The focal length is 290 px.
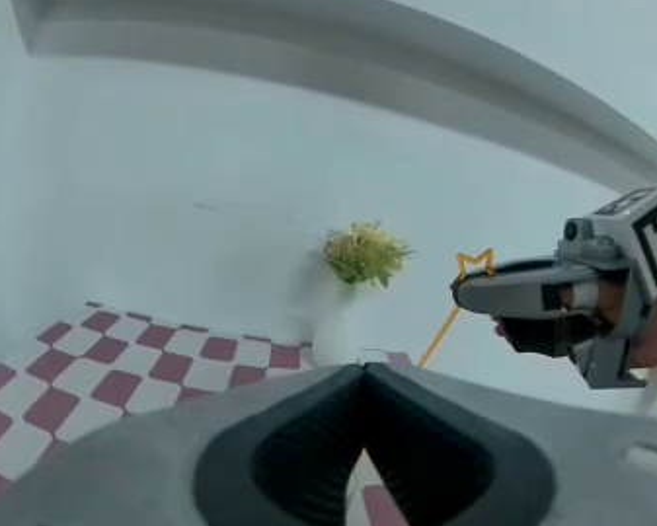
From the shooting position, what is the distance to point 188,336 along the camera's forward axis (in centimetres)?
64.3

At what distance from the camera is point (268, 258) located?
2.140ft

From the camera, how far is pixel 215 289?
2.178 ft

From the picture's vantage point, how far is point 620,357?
166mm

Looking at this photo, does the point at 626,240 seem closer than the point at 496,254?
Yes

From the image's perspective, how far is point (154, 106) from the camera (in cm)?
54.1

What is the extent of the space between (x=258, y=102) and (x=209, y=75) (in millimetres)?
124

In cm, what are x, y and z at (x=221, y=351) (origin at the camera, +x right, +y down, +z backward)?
(-23.0, 19.2, -61.9)

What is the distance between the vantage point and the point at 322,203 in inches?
24.71

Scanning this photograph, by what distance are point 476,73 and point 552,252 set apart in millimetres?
549

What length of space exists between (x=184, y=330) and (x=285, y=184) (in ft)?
1.339

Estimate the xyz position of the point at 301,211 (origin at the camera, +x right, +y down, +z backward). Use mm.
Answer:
(-60, -111, -629)

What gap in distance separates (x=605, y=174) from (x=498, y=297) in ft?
3.029

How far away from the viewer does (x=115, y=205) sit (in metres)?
0.593

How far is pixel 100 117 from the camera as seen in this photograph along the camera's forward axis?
53.5 centimetres

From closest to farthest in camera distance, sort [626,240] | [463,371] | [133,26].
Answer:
[626,240] < [133,26] < [463,371]

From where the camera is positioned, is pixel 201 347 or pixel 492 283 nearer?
pixel 492 283

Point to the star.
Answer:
(468, 260)
